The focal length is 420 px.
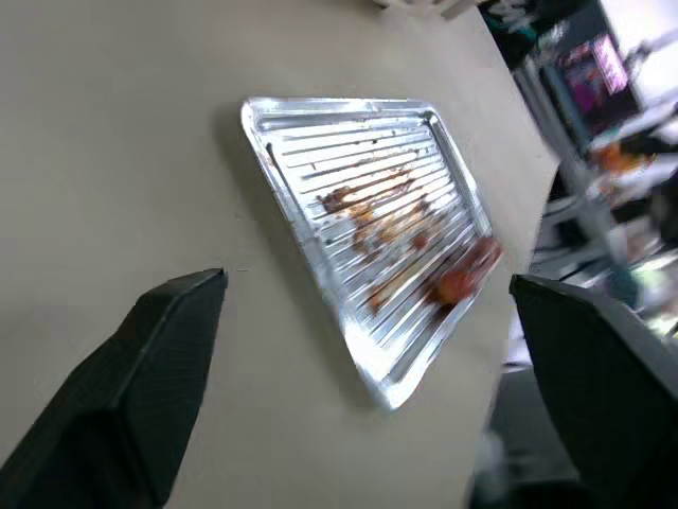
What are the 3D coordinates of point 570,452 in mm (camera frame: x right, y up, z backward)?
(41, -35, -74)

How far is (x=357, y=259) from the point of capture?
26.3 centimetres

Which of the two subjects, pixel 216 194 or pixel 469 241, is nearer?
pixel 216 194

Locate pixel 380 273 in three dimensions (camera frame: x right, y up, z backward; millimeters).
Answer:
(27, -11, -276)

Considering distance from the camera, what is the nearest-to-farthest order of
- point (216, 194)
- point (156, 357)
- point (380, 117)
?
point (156, 357), point (216, 194), point (380, 117)

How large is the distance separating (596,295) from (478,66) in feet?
2.466

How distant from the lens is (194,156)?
203 mm

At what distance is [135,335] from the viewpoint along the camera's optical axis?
2.57 inches

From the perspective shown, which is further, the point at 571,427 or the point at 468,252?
the point at 468,252

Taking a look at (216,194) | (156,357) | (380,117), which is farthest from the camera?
(380,117)

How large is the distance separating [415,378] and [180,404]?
0.195m

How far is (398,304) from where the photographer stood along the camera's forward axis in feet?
0.907

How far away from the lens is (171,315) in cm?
7.0

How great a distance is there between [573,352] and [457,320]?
0.238 metres

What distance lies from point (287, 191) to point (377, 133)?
139mm

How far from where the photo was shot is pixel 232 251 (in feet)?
0.654

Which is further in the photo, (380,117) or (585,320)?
(380,117)

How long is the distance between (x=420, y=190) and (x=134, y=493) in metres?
0.327

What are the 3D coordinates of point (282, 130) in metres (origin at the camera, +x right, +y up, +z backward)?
(-0.035, 0.076, -0.254)

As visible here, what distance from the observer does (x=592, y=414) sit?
0.068 metres

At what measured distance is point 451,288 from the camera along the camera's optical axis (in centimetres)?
31.7

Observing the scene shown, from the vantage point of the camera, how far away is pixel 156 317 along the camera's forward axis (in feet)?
0.224
